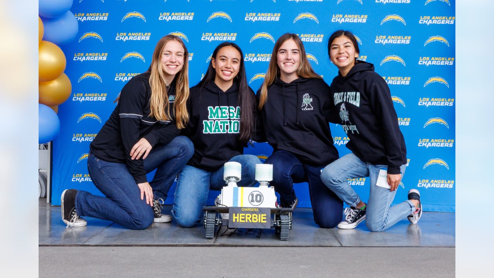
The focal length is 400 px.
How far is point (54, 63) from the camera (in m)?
2.77
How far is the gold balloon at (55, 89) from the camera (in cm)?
294.5
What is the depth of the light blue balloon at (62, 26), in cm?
293.9
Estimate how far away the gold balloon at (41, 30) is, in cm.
265.8
